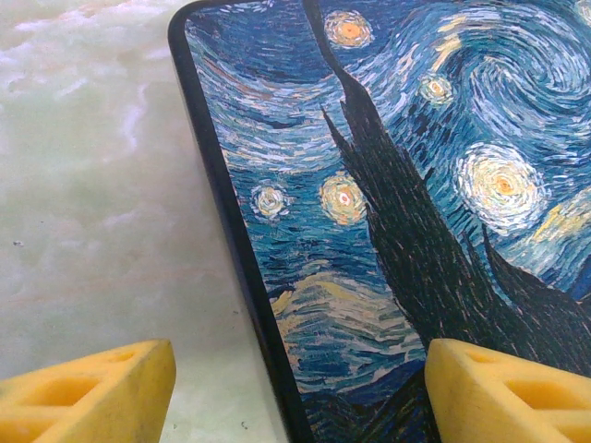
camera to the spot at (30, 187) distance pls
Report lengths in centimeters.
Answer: 17.2 cm
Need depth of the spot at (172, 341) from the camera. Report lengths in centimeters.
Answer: 16.2 cm
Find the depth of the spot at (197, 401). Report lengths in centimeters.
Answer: 15.7 cm
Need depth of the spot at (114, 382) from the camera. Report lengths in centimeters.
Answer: 6.7 cm
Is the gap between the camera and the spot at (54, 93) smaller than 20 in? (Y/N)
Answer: Y
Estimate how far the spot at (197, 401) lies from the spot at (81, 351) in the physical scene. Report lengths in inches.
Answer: 2.1 in
